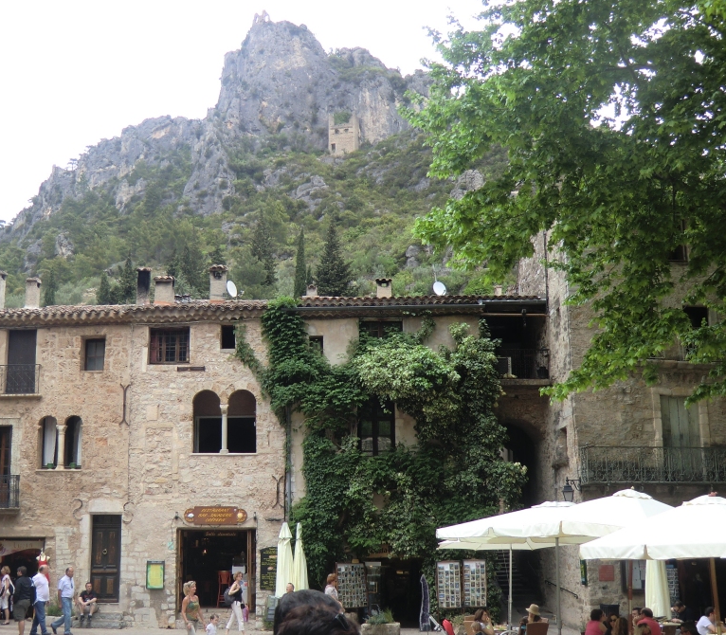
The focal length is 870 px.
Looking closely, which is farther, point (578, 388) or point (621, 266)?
point (621, 266)

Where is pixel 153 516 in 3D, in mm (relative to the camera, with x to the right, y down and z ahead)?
(-6002, 5678, 24855)

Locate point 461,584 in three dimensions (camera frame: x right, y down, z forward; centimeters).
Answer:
(260, 707, 2299)

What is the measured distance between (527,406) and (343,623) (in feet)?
78.1

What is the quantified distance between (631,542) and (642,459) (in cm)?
1339

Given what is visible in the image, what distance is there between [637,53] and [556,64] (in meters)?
1.08

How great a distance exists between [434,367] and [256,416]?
557 cm

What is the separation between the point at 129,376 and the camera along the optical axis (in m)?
25.9

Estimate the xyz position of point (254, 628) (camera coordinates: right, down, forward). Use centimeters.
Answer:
(-291, 835, 2325)

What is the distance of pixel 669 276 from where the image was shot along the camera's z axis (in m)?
13.5

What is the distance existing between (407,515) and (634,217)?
13.3m

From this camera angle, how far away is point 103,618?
24.1m

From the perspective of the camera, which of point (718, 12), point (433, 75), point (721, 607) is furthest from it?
point (721, 607)

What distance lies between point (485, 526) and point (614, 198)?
18.5 feet

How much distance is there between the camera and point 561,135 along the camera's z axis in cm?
1210

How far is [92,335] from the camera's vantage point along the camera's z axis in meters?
26.3

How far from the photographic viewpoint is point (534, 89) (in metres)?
12.1

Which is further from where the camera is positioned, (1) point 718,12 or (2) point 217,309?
(2) point 217,309

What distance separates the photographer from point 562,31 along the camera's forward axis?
11993mm

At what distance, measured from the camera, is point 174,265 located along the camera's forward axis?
6665cm

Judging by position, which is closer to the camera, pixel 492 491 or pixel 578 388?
pixel 578 388

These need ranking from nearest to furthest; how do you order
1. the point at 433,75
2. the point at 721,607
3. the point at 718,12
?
the point at 718,12 → the point at 433,75 → the point at 721,607

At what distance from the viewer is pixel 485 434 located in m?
24.3
